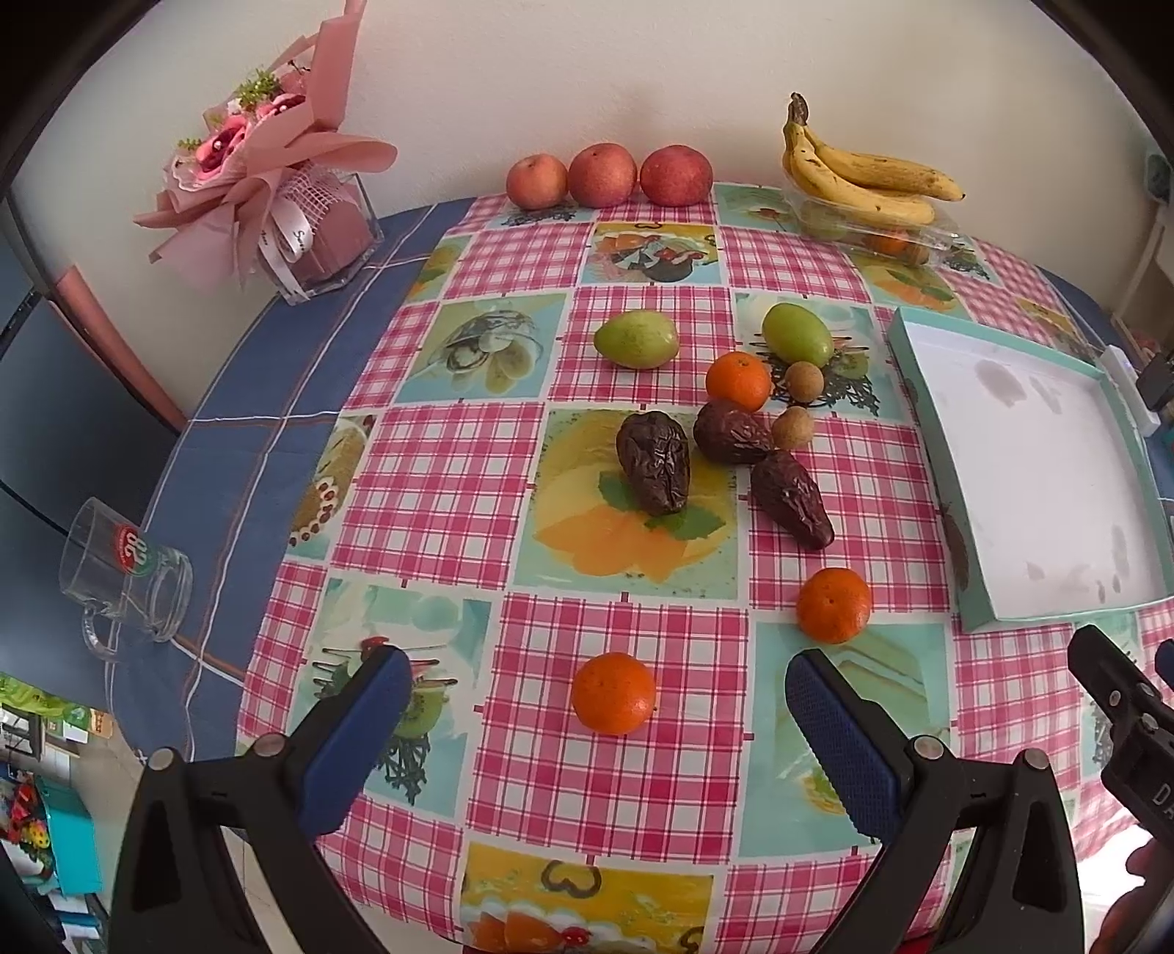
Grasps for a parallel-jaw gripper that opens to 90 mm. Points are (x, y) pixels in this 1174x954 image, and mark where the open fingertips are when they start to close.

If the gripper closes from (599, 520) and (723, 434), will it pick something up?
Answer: No

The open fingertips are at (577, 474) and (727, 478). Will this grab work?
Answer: Yes

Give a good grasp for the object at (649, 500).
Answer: [[607, 432], [716, 509]]

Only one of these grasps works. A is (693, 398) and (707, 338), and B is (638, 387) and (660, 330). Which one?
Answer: B

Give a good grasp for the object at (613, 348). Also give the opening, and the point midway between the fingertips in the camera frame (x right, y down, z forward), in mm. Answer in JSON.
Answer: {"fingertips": [[584, 372], [687, 341]], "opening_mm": 72, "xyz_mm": [27, -104, 276]}

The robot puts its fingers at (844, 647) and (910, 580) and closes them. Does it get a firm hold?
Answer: No

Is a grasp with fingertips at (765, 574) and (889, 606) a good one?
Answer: Yes

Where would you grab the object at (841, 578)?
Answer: [[792, 565], [859, 659]]

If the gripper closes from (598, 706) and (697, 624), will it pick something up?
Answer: No

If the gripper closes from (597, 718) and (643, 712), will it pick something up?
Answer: No

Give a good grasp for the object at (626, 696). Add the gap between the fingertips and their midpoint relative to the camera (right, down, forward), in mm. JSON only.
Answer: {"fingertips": [[566, 739], [663, 652]], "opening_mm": 58, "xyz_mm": [9, 79, 187]}

